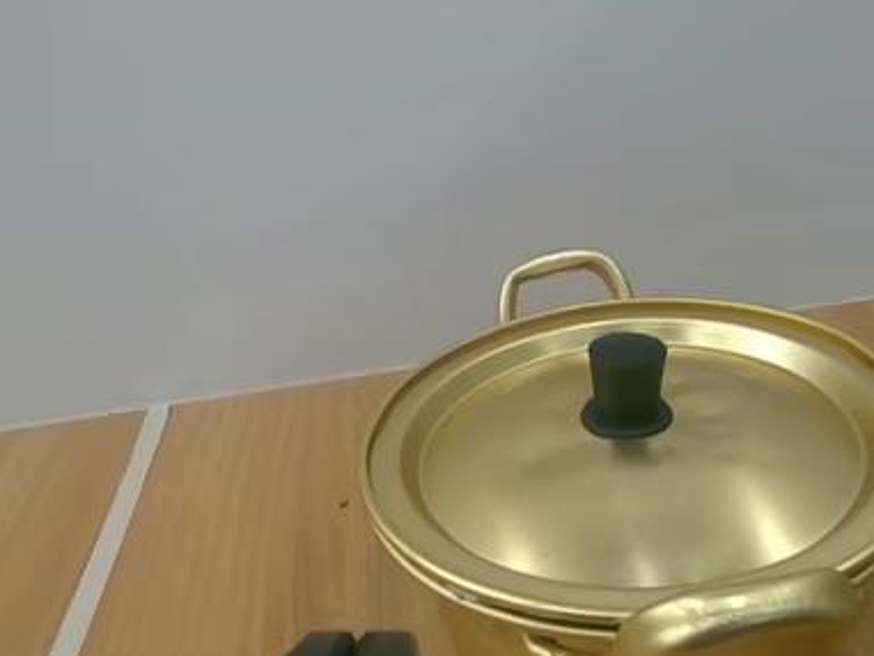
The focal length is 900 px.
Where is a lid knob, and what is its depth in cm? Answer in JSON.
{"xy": [625, 409], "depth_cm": 26.0}
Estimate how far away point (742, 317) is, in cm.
31.8
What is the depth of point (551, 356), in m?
0.331
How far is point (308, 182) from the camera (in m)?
0.426
